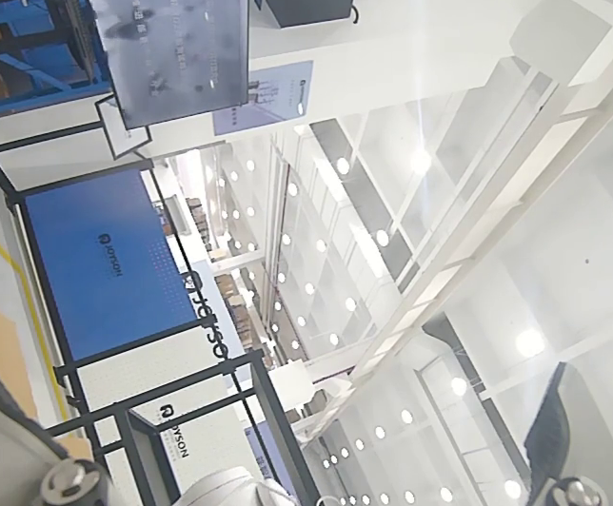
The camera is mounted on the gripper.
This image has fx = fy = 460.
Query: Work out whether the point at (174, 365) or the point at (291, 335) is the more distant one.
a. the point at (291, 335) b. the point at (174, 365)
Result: a. the point at (291, 335)
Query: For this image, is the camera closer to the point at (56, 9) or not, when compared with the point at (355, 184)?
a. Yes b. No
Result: a. Yes
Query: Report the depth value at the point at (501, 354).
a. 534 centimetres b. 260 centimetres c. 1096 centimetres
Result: a. 534 centimetres
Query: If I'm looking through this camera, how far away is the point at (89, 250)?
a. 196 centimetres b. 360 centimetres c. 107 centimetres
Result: b. 360 centimetres
